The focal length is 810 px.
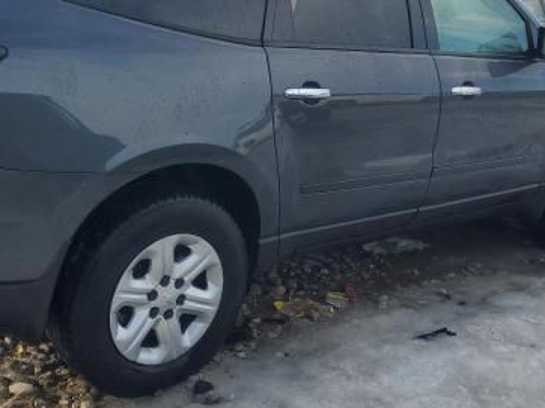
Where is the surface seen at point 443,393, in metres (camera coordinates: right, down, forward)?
(0.68, 0.76, 3.38)

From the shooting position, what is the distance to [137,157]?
2748 millimetres

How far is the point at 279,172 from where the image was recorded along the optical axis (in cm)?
329

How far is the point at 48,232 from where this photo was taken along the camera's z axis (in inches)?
103

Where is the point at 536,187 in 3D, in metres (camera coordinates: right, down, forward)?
(1.54, -0.10, 4.89)

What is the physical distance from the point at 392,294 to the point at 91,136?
7.35 ft

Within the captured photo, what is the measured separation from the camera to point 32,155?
252 centimetres

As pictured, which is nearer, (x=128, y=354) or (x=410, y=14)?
(x=128, y=354)

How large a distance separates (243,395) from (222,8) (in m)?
1.51

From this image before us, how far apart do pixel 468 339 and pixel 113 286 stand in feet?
6.02

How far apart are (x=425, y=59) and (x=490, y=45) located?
2.10 ft

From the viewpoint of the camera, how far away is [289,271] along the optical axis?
178 inches

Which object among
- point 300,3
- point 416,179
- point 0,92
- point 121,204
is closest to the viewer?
point 0,92

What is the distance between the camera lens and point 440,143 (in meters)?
4.05

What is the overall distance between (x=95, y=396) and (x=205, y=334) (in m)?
0.48

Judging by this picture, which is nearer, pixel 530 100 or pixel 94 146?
pixel 94 146

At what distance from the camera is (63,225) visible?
8.69 ft

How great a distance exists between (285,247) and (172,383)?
75 centimetres

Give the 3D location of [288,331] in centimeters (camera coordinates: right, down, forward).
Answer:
(7, 59, 381)

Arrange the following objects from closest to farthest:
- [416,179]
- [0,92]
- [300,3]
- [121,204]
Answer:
[0,92], [121,204], [300,3], [416,179]

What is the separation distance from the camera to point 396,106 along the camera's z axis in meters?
3.73

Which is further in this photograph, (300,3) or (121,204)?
(300,3)

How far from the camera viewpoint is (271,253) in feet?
11.3
